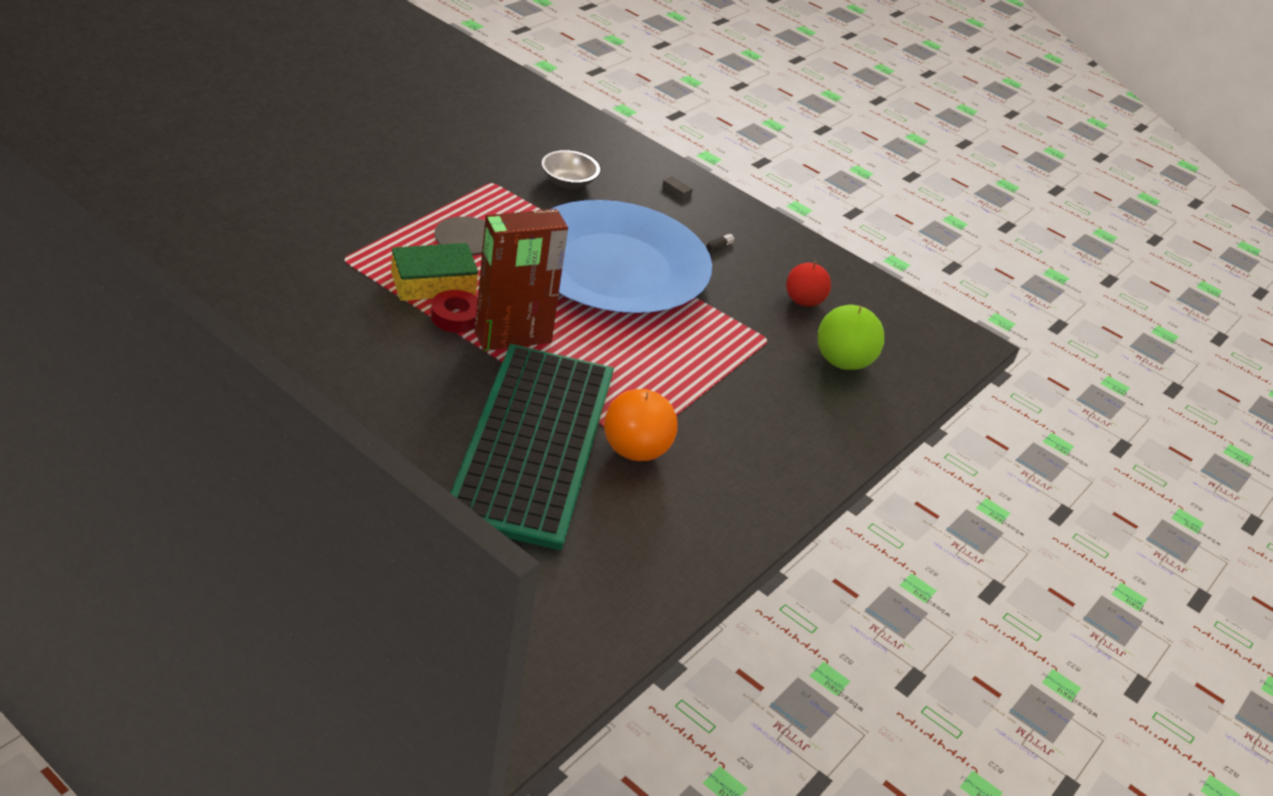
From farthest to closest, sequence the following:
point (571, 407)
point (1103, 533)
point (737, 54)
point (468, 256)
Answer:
point (737, 54) > point (1103, 533) > point (468, 256) > point (571, 407)

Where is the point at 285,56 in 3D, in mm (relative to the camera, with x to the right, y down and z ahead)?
(-551, -537, 2073)

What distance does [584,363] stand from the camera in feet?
5.200

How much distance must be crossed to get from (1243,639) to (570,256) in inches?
64.99

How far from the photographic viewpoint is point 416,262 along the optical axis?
5.412 feet

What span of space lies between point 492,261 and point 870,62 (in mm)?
3080

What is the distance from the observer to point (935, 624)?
8.154ft

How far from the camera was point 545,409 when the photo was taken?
1.512 m

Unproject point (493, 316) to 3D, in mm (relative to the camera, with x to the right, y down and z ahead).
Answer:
(-170, -96, 1568)

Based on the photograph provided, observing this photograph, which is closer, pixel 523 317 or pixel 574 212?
pixel 523 317

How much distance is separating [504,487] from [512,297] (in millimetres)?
262

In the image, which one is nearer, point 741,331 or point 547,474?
point 547,474

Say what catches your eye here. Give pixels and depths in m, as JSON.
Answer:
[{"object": "bowl", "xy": [570, 169], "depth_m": 1.937}, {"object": "block", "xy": [677, 187], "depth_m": 1.935}]

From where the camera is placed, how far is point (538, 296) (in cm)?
157.3

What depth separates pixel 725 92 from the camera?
3.981 meters

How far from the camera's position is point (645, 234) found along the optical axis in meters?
1.833

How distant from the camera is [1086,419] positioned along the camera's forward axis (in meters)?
3.035

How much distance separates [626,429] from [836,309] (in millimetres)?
370
